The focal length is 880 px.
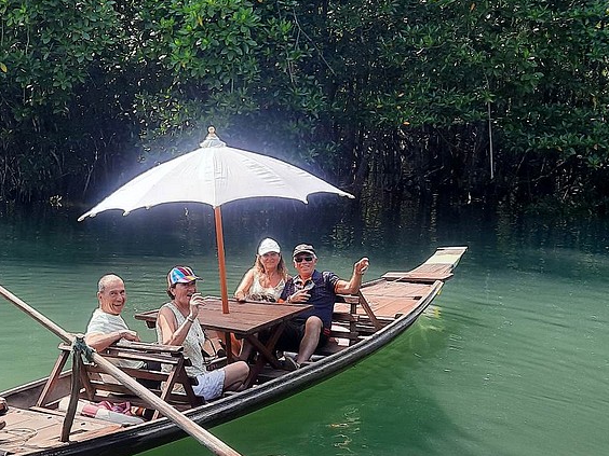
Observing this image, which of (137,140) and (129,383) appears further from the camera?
(137,140)

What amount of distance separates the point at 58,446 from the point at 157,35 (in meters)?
9.93

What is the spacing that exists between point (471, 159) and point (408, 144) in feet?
4.60

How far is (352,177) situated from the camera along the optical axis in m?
17.7

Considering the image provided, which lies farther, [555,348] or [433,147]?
[433,147]

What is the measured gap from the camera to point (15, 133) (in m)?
16.2

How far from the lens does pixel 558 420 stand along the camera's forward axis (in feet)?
21.6

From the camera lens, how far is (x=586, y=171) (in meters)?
17.7

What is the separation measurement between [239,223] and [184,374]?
10.8 metres

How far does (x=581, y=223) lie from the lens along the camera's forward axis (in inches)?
629

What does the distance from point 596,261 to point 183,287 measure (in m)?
8.29

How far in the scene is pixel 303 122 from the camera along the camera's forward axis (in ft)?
46.8

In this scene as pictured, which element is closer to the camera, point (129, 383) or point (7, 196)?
point (129, 383)

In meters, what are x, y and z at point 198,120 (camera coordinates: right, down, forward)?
(-1.62, -1.64, 13.37)

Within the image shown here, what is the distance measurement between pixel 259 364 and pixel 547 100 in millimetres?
11618

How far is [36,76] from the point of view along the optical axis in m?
12.2

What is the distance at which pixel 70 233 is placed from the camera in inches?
559

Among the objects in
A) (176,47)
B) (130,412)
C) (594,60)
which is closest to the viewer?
(130,412)

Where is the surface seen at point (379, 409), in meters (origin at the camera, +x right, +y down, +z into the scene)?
(0.57, 1.40, 6.85)

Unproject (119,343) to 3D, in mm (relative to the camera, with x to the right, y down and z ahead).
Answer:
(-1202, 749, 5656)

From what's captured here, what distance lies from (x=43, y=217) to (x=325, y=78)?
5.65 metres

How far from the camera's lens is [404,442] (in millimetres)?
6198

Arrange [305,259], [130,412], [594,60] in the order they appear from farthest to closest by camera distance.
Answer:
[594,60] > [305,259] > [130,412]
